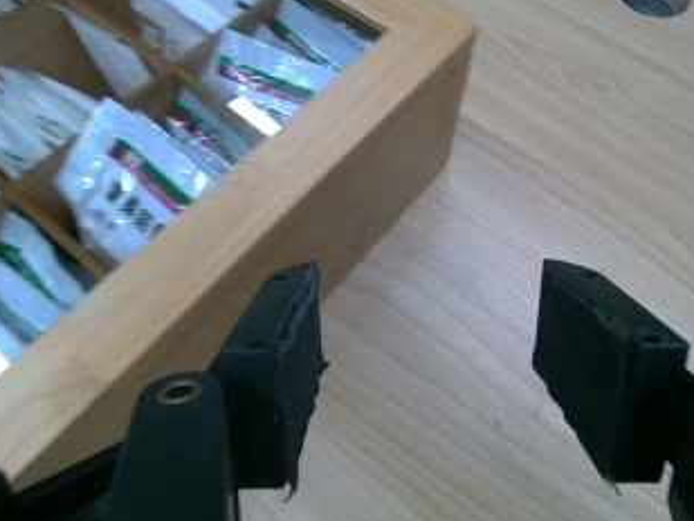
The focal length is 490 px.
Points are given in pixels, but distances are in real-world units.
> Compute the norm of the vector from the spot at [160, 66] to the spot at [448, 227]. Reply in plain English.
The 3D distance between the spot at [160, 66] and the spot at [448, 227] comes to 14 cm.
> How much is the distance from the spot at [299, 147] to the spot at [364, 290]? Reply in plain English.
From the spot at [299, 147] to the spot at [364, 290] it is 9 cm.
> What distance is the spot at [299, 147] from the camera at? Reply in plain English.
The range from the camera to the spot at [299, 147] is 16 cm.
